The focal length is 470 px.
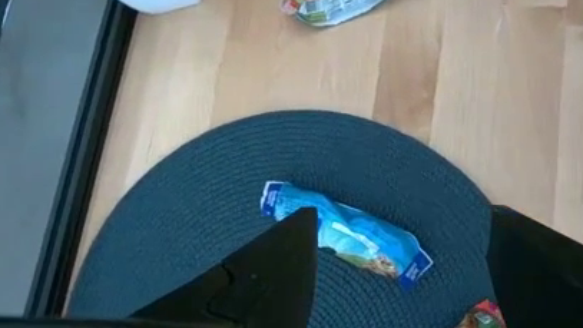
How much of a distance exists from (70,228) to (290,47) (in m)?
0.242

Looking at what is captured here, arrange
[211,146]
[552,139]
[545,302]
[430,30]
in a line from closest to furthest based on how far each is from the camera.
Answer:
[545,302], [552,139], [430,30], [211,146]

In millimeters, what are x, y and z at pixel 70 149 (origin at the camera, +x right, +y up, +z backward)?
(-190, 13, -426)

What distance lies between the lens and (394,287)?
335 mm

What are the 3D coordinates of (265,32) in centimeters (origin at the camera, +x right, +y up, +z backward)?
(-2.2, 11.7, -41.2)

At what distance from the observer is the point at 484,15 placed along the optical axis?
1.160ft

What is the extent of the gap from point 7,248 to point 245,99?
1.475 meters

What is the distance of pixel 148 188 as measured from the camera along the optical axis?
0.414 m

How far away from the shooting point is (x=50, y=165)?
158.1 cm

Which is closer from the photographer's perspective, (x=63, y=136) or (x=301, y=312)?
(x=301, y=312)

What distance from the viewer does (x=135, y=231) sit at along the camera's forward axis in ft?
1.341

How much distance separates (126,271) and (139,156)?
98 mm

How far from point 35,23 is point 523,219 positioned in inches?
77.24

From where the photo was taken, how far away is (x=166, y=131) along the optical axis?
423 mm

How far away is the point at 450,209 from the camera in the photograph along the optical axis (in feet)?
1.093

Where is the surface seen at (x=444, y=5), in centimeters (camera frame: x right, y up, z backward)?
(12.6, 13.1, -36.6)

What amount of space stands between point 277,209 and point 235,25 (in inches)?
7.14

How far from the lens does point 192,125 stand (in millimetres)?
416

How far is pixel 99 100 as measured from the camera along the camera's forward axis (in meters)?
0.432

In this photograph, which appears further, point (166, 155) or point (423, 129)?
point (166, 155)

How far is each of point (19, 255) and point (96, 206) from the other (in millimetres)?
1333

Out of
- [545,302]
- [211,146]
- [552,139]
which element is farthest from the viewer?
[211,146]

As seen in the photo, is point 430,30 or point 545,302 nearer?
point 545,302
